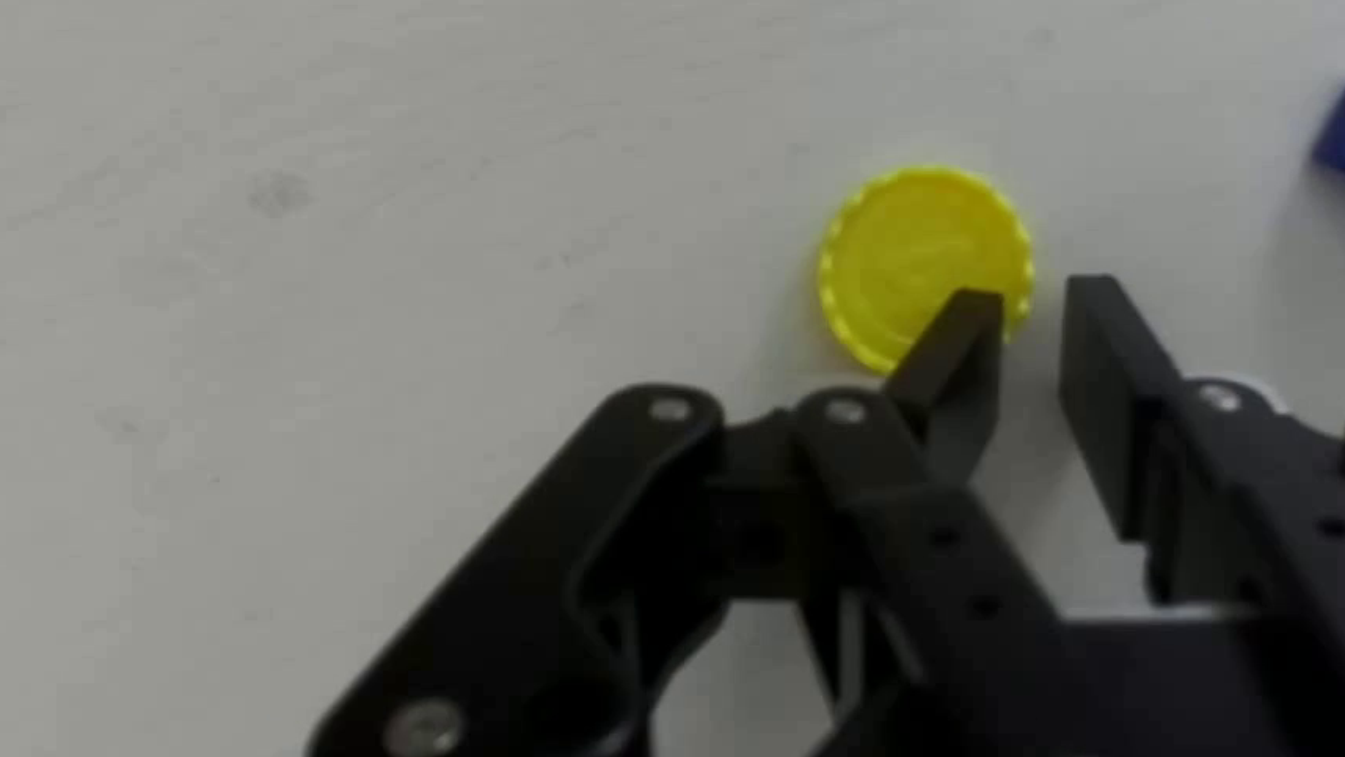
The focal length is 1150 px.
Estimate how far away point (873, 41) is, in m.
0.170
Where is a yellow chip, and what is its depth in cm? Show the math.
Location: (925, 239)
Edges: (819, 295), (1022, 226)
Size in the image = √((1022 - 819)² + (295 - 226)²) = 214 px
True size ≈ 3.1 cm
Depth = focal length · true size / size in the image = 1150 · 3.1 / 214 = 16.7 cm
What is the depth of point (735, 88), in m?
0.168
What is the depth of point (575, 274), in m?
0.166
